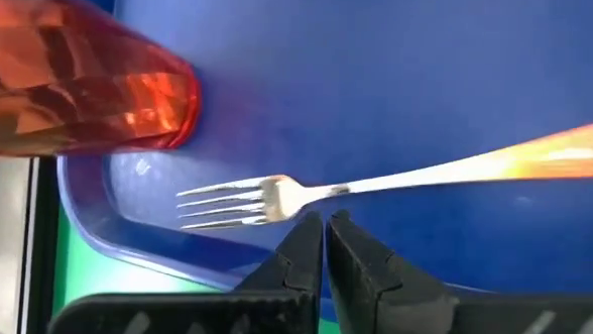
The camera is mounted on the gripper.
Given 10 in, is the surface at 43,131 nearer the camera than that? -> Yes
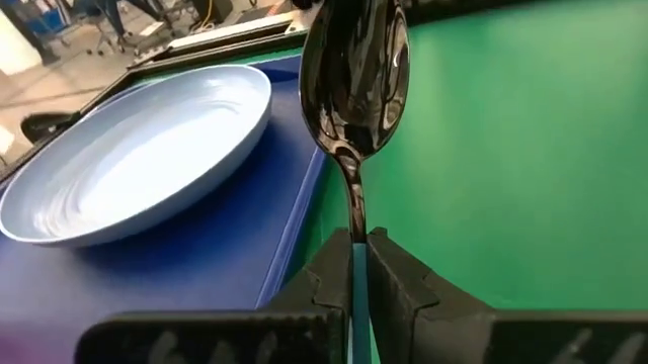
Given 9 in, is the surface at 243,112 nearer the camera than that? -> No
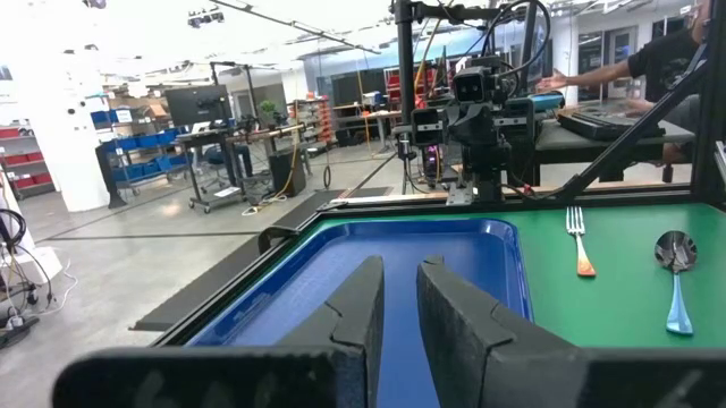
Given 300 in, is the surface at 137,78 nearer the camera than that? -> Yes
